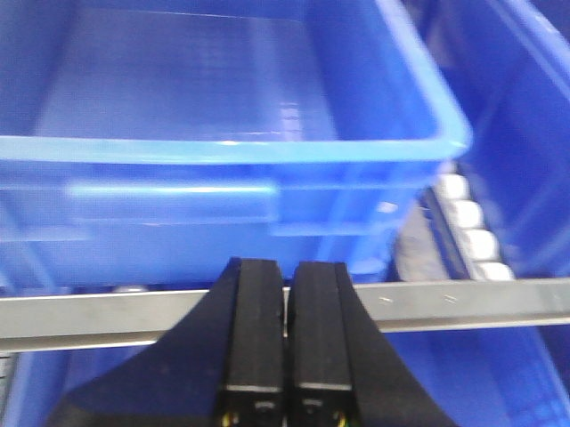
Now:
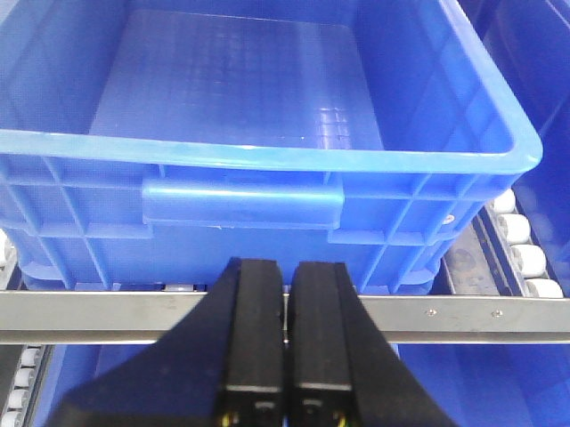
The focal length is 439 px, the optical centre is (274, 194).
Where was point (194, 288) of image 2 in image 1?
[147, 288]
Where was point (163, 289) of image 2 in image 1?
[113, 291]
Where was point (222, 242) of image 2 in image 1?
[165, 240]
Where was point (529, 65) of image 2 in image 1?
[472, 54]
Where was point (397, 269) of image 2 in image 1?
[344, 259]
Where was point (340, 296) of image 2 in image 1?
on the gripper
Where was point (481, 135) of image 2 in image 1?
[412, 122]
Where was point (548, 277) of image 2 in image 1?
[498, 260]
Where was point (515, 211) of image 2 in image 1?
[466, 197]
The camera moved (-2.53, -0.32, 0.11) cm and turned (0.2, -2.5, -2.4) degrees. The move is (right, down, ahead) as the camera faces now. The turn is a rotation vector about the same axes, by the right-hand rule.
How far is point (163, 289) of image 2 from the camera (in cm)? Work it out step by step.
Match in image 1: (113, 291)
Lens distortion: small
With the camera's turn undone = (113, 291) rotated by (-0.2, 2.5, 2.4) degrees = (130, 285)
Disparity in x = 130 - 163 = -33 px
Pixels from centre = 130 - 274 = -144 px
Depth = (focal length * move right - pixels from centre * move ahead) / disparity = (439 * (-2.53) - (-144) * 0.11) / (-33) = (-1110.67 - (-15.84)) / (-33) = -1094.83 / (-33) = 33.2 cm
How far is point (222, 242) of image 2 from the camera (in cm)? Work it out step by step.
Match in image 1: (165, 240)
Lens distortion: small
With the camera's turn undone = (165, 240) rotated by (-0.2, 2.5, 2.4) degrees = (183, 237)
Disparity in x = 183 - 222 = -39 px
Pixels from centre = 183 - 274 = -91 px
Depth = (focal length * move right - pixels from centre * move ahead) / disparity = (439 * (-2.53) - (-91) * 0.11) / (-39) = (-1110.67 - (-10.01)) / (-39) = -1100.66 / (-39) = 28.2 cm
